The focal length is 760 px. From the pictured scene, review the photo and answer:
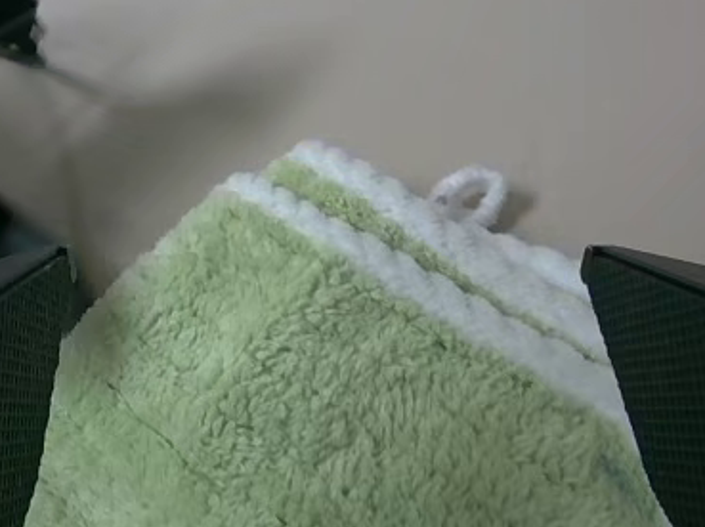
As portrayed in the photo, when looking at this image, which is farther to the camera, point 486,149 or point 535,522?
point 486,149

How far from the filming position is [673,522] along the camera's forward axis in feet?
0.298

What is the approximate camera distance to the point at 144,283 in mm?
196

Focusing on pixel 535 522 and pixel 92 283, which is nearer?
pixel 535 522

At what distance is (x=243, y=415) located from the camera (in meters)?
0.171

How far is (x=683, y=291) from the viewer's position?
0.287 feet

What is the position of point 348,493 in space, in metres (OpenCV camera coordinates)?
(-0.001, 0.047, 0.161)

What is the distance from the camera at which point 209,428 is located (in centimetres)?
16.9

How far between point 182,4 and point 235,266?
0.508 ft

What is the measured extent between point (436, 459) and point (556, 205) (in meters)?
0.079

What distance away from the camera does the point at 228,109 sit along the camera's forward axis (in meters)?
0.251

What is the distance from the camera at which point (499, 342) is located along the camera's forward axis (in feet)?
0.569

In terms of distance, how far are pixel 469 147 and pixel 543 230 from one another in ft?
0.117

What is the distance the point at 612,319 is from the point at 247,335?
96mm

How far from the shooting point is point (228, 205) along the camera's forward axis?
0.207m

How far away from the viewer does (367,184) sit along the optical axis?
211 mm

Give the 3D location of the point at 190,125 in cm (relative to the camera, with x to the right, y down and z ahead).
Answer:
(-5.5, -4.7, 24.9)

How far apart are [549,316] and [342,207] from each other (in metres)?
0.059

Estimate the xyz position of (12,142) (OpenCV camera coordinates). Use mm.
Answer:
(-126, -45, 263)

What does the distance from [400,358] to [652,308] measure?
8.5 cm

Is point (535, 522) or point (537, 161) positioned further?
point (537, 161)
